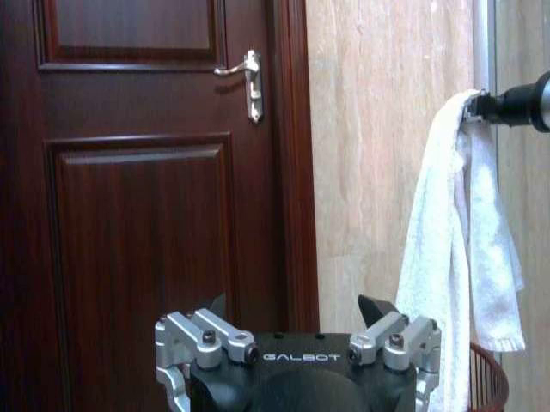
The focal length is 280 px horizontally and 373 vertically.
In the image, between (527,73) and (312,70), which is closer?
(312,70)

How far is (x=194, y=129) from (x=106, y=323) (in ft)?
1.43

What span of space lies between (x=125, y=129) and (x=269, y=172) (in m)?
0.38

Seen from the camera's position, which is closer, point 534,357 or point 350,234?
point 350,234

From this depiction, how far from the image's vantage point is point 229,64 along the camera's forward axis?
2.483 feet

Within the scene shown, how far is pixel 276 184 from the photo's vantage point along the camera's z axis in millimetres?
755

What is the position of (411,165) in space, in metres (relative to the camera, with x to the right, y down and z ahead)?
(0.355, -0.085, 0.756)

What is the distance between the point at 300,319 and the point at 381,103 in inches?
18.46

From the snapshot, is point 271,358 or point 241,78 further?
point 241,78

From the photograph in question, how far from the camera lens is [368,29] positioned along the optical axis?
73.0cm

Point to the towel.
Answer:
(455, 257)

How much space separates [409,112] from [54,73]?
89.7 cm

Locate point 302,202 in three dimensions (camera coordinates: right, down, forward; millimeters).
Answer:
(55, -10, 683)

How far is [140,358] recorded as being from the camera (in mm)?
727

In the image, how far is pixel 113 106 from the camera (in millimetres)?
698

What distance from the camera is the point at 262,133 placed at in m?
0.77

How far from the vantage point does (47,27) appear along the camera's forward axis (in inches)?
26.29

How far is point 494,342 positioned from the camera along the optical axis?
50.5cm
